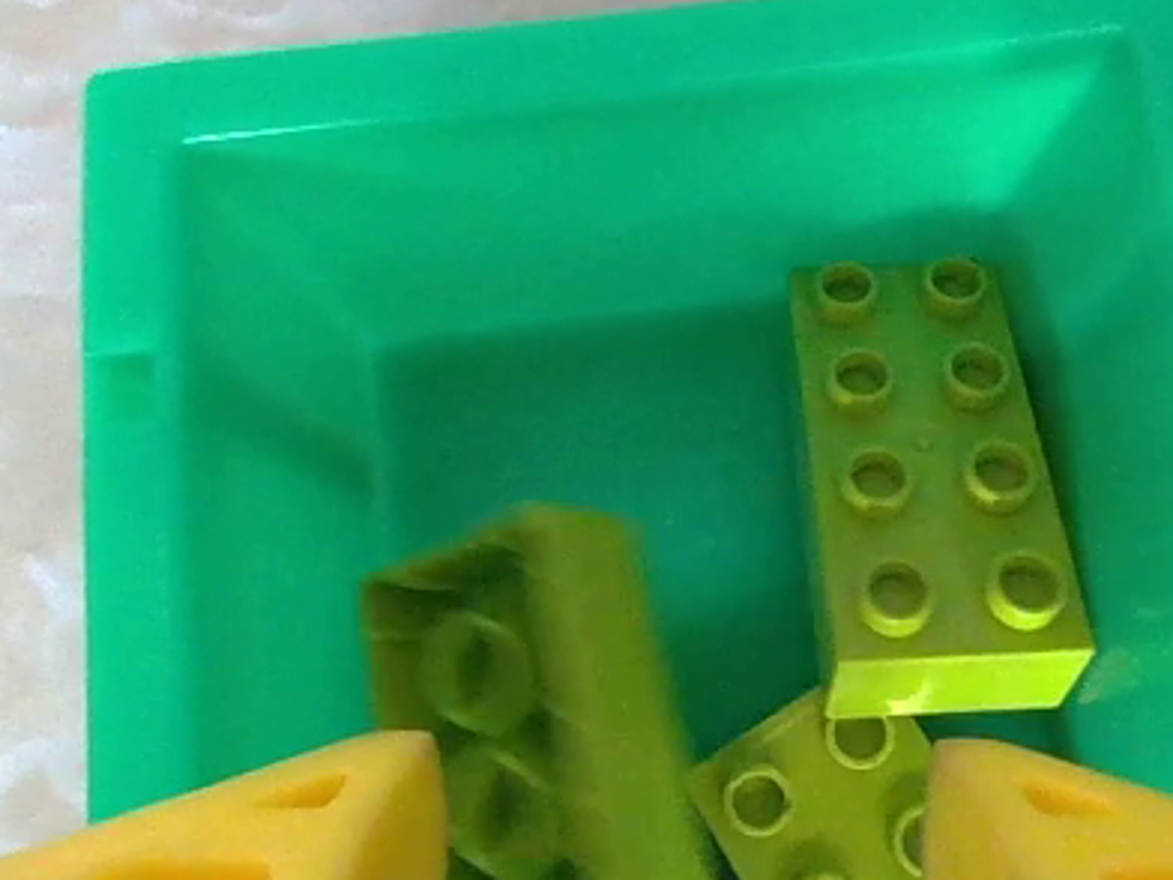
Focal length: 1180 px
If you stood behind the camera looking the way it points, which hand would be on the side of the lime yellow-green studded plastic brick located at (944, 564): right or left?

right

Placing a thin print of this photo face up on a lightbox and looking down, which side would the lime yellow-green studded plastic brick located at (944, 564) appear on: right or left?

right

